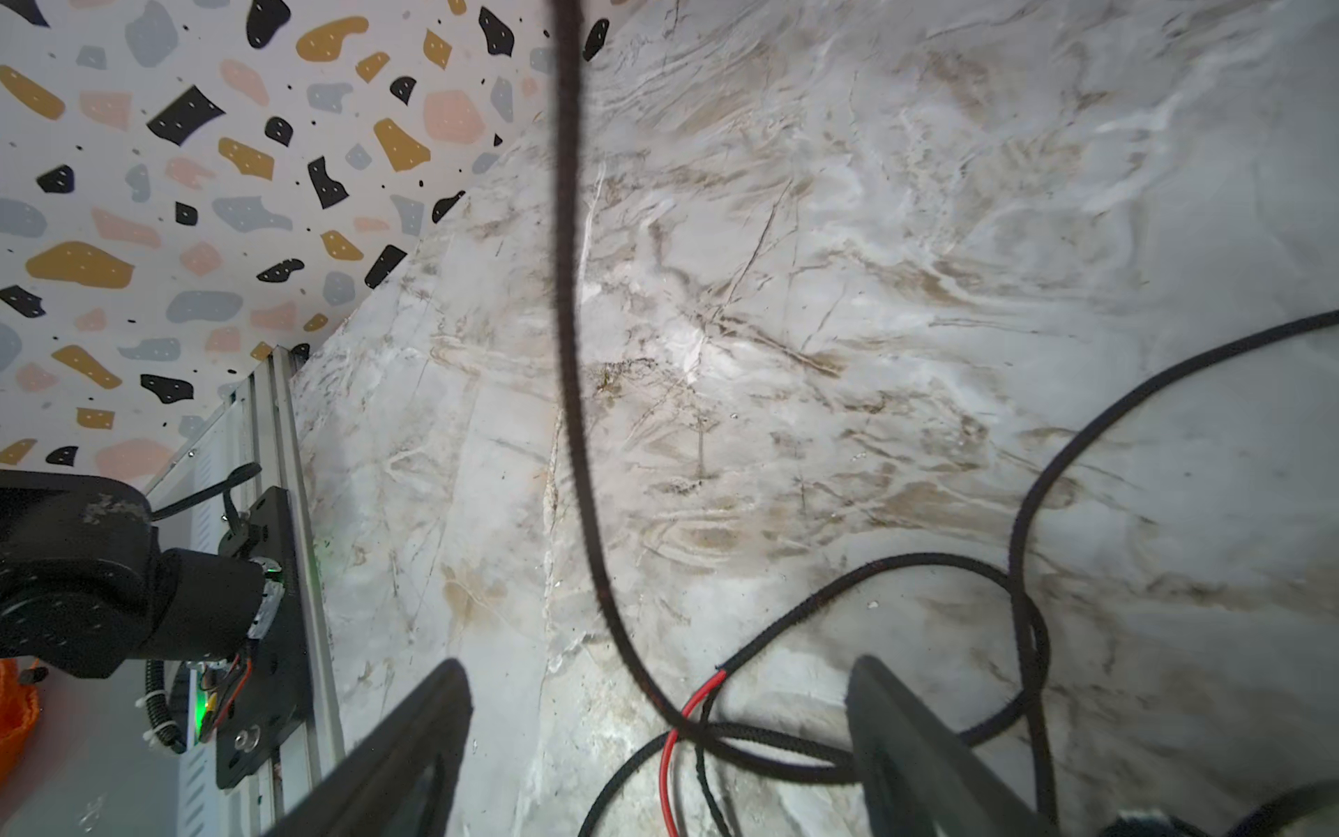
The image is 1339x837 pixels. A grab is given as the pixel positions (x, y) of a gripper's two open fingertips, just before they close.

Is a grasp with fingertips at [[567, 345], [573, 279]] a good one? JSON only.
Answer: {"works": false, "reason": "too_narrow"}

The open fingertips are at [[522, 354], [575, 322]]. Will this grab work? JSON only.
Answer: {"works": false, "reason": "finger_hits_object"}

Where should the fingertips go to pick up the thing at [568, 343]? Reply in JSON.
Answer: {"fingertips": [[550, 280], [590, 259]]}

